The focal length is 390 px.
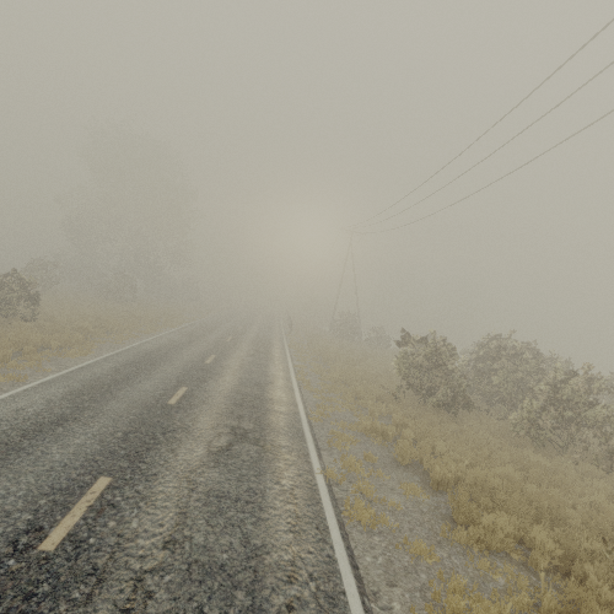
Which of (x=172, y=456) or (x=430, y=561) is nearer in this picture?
(x=430, y=561)

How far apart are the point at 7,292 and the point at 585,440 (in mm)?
23291

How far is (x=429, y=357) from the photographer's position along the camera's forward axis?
15550 mm

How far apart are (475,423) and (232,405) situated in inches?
342

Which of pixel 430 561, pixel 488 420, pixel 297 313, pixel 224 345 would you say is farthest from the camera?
pixel 297 313

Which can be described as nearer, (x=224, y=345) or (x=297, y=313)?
(x=224, y=345)

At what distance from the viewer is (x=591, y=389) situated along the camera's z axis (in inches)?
510

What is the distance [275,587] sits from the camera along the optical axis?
16.2 ft

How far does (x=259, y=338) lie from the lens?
91.2 feet

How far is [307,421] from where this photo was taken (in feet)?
38.0

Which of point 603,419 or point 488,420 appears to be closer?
point 603,419

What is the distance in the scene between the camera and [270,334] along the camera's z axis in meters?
31.6

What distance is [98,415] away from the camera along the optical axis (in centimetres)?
909

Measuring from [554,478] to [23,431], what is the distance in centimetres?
1167

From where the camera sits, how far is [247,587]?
15.9 feet

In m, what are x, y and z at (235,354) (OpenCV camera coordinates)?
(-3.49, 2.27, 19.69)

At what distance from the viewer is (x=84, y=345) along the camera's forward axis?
668 inches

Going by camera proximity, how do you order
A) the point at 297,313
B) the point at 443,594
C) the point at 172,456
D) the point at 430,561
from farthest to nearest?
the point at 297,313 > the point at 172,456 > the point at 430,561 > the point at 443,594

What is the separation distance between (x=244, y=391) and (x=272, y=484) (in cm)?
606

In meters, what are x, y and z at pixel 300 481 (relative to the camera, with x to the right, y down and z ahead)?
(-0.11, 3.29, 7.76)

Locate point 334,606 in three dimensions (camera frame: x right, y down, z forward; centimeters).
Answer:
(33, 345, 487)

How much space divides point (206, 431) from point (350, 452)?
360cm

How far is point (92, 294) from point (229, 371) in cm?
3053
